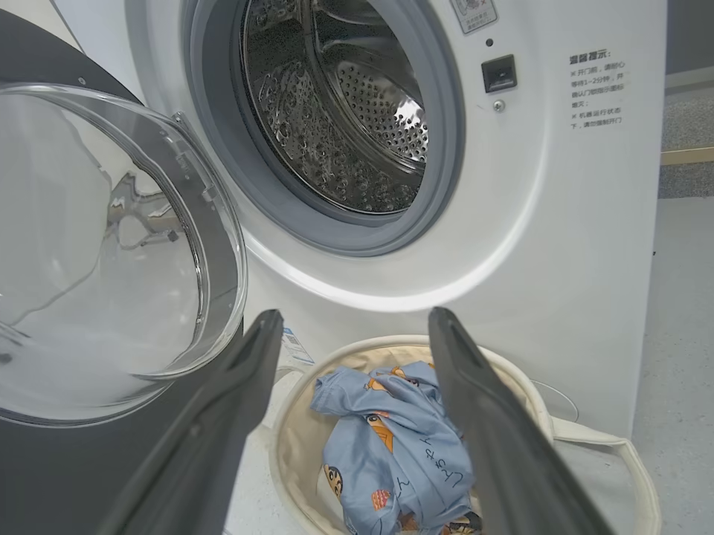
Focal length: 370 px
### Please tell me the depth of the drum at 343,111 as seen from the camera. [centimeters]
87.4 cm

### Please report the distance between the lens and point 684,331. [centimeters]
60.3 cm

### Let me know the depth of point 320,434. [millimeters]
502 mm

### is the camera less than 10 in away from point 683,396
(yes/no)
no

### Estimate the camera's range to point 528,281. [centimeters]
36.9 cm

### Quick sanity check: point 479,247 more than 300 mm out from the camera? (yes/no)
yes

